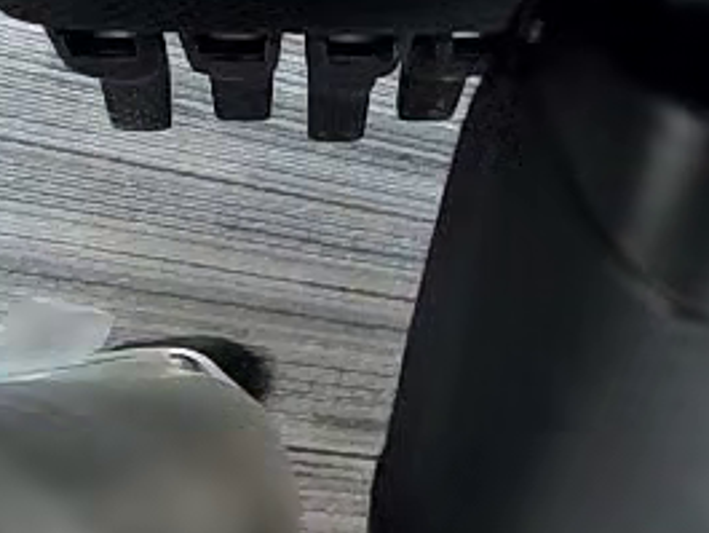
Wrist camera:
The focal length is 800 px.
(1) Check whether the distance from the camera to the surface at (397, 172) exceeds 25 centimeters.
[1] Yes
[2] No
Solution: 1
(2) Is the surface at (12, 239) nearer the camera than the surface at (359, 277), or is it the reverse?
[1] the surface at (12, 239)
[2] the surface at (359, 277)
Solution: 1
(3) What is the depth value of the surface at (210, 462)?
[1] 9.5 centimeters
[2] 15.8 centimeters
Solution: 1
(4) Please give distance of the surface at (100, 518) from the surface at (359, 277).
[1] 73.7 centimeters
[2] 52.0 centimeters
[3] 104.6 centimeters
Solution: 2
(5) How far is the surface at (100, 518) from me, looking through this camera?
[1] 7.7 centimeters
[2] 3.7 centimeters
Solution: 1
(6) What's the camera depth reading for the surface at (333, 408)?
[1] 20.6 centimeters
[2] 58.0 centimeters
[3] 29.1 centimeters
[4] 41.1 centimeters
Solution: 2
